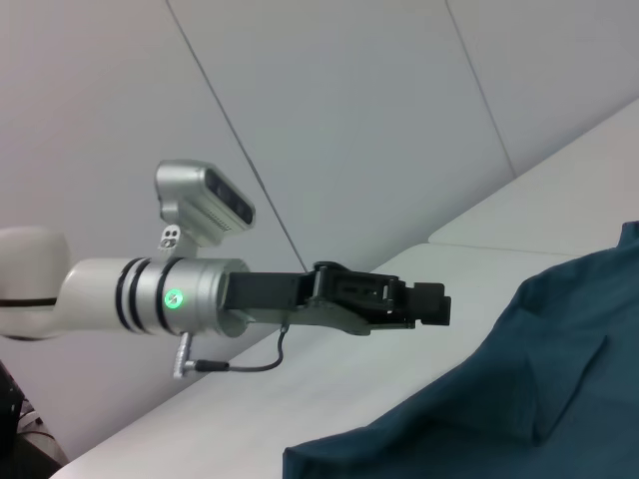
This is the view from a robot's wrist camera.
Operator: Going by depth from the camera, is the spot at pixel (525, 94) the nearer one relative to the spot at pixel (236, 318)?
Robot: no
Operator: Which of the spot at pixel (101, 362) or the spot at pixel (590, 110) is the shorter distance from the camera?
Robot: the spot at pixel (101, 362)
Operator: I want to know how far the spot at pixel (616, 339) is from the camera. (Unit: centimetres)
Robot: 45.8 cm
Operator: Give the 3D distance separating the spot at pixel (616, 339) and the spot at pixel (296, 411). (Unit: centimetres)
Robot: 30.0 cm
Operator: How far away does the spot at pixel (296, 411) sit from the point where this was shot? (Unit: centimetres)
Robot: 60.0 cm
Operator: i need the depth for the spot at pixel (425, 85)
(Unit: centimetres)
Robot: 93.4 cm
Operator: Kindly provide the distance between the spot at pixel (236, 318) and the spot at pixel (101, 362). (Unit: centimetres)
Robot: 46.6 cm
